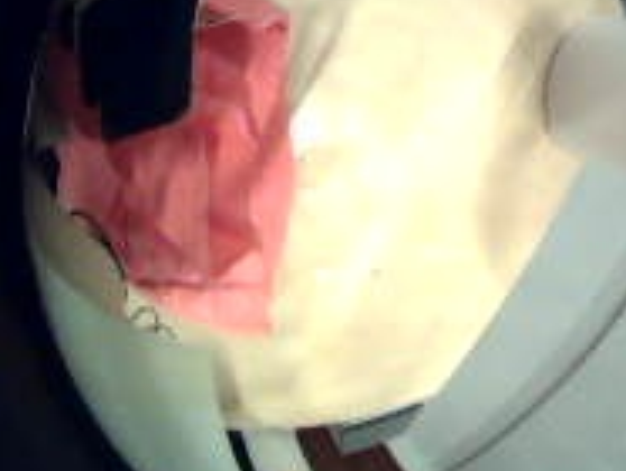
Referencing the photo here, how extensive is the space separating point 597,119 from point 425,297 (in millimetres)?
257

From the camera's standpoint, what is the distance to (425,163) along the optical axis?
0.174 metres

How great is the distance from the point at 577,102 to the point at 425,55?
143mm

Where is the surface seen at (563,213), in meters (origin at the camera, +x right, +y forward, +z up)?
(0.712, 0.496, 0.023)

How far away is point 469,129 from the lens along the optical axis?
0.523ft

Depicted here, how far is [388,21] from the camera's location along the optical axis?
0.116 meters

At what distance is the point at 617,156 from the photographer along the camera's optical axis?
0.285ft

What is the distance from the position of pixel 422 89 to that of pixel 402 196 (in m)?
0.084

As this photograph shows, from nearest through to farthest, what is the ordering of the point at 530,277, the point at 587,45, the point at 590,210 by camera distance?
the point at 587,45
the point at 590,210
the point at 530,277

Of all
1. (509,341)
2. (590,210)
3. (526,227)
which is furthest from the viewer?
(509,341)

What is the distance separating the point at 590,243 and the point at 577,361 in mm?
395

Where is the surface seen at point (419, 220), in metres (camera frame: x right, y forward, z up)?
(0.086, 0.206, 0.011)

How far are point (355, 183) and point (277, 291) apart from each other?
0.109 meters

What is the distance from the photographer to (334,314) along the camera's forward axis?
0.844 ft

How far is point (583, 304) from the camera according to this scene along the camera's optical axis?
45.0cm

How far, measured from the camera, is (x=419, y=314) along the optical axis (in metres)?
0.290

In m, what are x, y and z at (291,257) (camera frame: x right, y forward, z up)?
(-0.016, 0.210, -0.016)

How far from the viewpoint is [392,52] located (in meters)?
0.127

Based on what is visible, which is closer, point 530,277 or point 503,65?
point 503,65

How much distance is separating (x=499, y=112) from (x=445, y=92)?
61mm

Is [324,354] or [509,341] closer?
[324,354]

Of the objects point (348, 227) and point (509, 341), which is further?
point (509, 341)

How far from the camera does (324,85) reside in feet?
0.459
